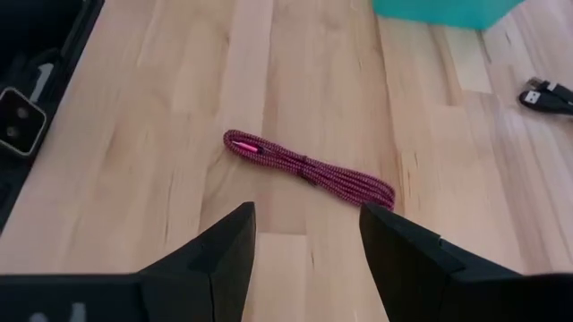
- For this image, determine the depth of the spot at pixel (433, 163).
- About 297 mm.
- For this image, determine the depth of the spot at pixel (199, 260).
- About 62 mm.
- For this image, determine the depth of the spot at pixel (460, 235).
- About 268 mm.
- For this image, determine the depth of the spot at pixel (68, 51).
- About 299 mm.
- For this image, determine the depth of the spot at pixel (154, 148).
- About 268 mm.
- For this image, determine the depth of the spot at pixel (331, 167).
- About 267 mm.
